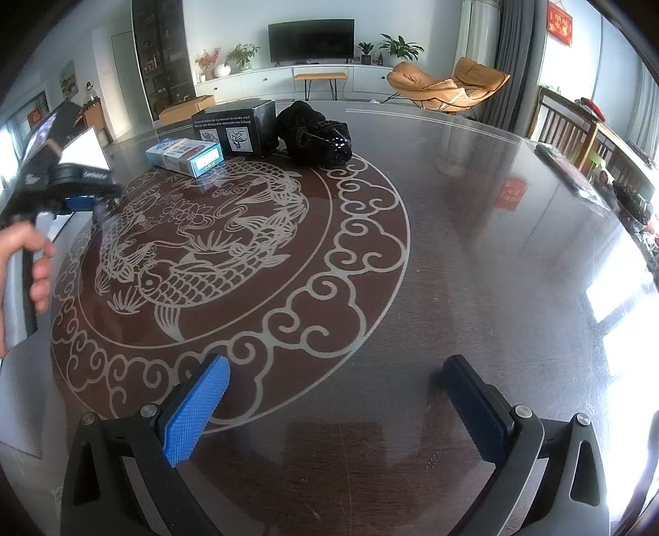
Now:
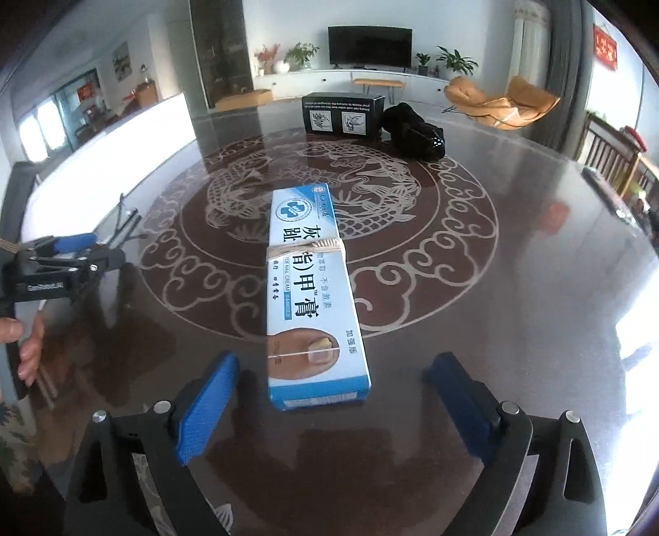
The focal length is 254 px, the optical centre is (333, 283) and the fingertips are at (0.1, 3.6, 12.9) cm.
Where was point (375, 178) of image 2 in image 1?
[254, 206]
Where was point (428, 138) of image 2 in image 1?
[327, 140]
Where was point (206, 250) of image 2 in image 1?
[92, 323]
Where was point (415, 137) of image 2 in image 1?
[311, 142]
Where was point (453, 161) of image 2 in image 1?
[363, 162]
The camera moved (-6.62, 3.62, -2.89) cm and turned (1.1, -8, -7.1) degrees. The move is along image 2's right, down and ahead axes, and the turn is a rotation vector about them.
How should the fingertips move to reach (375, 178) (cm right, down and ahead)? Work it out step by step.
Same point in image 1: (254, 206)
Lens distortion: too large to triangulate
Estimated depth: about 22.1 cm
Right of the camera: about 3.9 cm
Down from the camera: about -9.8 cm
Offset = (right, down, depth) - fingertips = (3.9, -9.8, 22.1) - (0.1, 3.6, 12.9) = (3.8, -13.4, 9.2) cm
Between the fingers? no
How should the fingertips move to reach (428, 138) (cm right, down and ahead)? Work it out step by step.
Same point in image 1: (327, 140)
Lens distortion: too large to triangulate
Estimated depth: about 22.4 cm
Right of the camera: about 10.1 cm
Down from the camera: about -15.3 cm
Offset = (right, down, depth) - fingertips = (10.1, -15.3, 22.4) - (0.1, 3.6, 12.9) = (10.0, -18.9, 9.5) cm
Between the fingers? no
